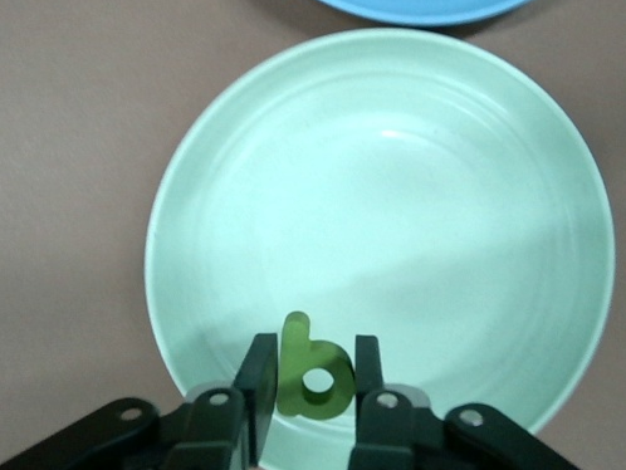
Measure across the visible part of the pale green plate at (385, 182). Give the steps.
Physical size ≈ 18.4 cm
Opposite edges: (157, 196), (612, 245)
Apparent size = sqrt((612 - 157)^2 + (245 - 196)^2) = 458 px
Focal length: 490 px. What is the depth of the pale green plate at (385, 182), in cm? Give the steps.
Depth = focal length * physical size / apparent size = 490 * 18.4 / 458 = 19.7 cm
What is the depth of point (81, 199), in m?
0.212
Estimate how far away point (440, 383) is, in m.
0.227
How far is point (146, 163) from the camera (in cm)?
21.3
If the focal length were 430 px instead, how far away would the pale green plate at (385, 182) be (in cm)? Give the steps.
Depth = focal length * physical size / apparent size = 430 * 18.4 / 458 = 17.3 cm
